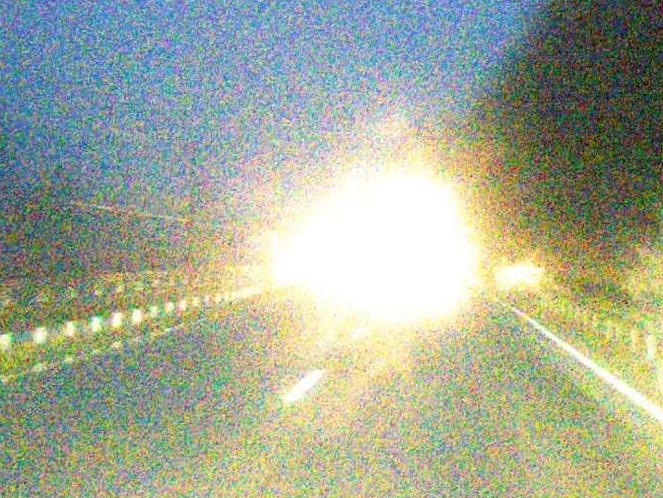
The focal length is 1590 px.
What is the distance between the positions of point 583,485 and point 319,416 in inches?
194

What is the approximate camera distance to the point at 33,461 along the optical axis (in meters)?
11.5

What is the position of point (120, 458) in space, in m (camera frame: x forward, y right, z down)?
(11.44, -1.48, 1.41)

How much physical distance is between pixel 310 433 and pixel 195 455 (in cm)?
159

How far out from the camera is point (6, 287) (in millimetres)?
18985

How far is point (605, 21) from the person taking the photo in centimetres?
4307

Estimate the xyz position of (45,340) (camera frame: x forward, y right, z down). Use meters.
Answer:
(24.52, -4.29, 1.31)

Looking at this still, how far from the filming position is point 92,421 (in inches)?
552

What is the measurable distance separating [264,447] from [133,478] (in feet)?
6.29

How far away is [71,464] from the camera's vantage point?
36.8 ft

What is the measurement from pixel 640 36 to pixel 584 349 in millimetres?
20204

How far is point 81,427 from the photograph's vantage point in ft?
44.6

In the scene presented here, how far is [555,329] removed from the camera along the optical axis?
99.5 feet

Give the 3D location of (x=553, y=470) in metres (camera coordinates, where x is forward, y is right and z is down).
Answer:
(11.15, 1.57, 1.49)

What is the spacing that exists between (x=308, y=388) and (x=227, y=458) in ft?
18.6

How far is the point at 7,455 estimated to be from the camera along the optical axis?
37.7 feet

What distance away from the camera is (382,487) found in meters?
9.97
